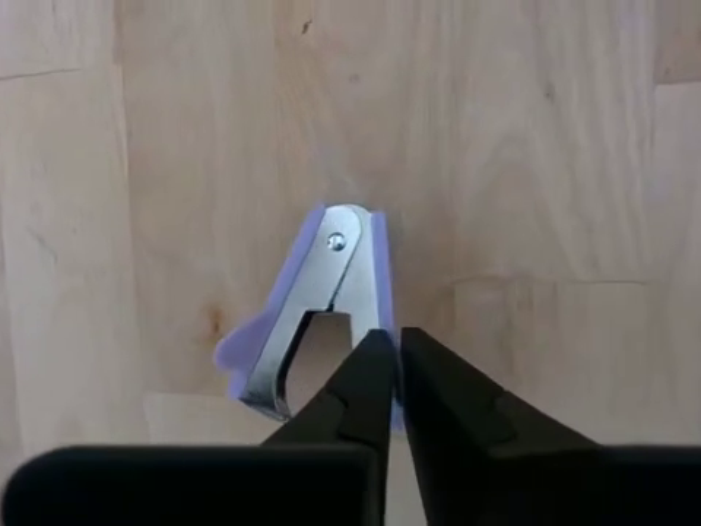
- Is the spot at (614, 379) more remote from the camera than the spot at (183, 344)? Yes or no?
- No
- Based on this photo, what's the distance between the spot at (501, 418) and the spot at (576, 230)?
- Around 7.1 cm
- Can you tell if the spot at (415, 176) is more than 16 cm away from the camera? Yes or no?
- No
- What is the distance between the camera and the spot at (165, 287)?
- Around 14.2 cm
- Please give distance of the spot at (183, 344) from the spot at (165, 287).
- Around 1.8 cm
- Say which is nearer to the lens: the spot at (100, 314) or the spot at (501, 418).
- The spot at (501, 418)
